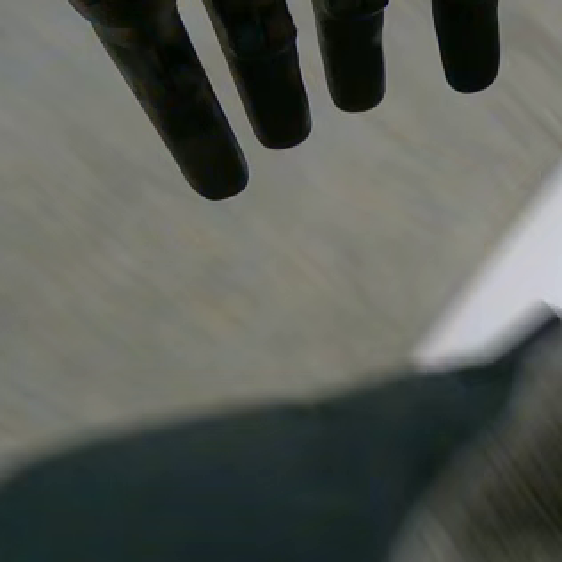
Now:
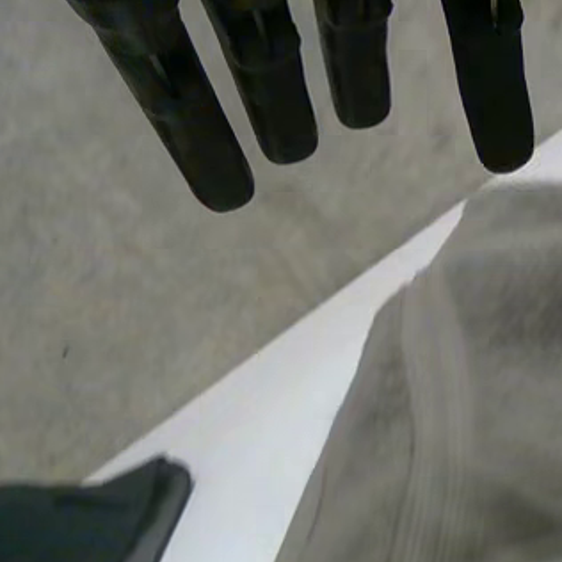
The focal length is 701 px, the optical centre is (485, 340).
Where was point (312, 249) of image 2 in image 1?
[557, 90]
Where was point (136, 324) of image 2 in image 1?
[405, 211]
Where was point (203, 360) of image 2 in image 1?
[477, 236]
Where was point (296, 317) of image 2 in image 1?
[556, 170]
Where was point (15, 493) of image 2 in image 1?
[416, 376]
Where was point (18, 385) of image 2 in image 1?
[314, 298]
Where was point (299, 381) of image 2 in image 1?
out of view
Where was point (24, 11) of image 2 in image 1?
out of view
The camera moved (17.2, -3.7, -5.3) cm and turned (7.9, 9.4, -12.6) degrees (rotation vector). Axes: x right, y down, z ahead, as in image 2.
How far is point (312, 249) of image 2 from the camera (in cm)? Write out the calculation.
In image 1: (557, 90)
Lens distortion: small
With the camera's turn undone = (557, 90) rotated by (-7.9, -9.4, 12.6) degrees = (482, 204)
Parallax in x = 482 - 312 = 170 px
Pixels from centre = 482 - 485 = -3 px
Depth = (focal length * move right - pixels from centre * move ahead) / parallax = (701 * 17.2 - (-3) * (-5.3)) / 170 = (12057.2 - 15.9) / 170 = 12041.3 / 170 = 70.8 cm
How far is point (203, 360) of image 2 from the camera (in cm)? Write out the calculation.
In image 1: (477, 236)
Lens distortion: small
With the camera's turn undone = (477, 236) rotated by (-7.9, -9.4, 12.6) degrees = (375, 320)
Parallax in x = 375 - 203 = 172 px
Pixels from centre = 375 - 485 = -110 px
Depth = (focal length * move right - pixels from centre * move ahead) / parallax = (701 * 17.2 - (-110) * (-5.3)) / 172 = (12057.2 - 583) / 172 = 11474.2 / 172 = 66.7 cm
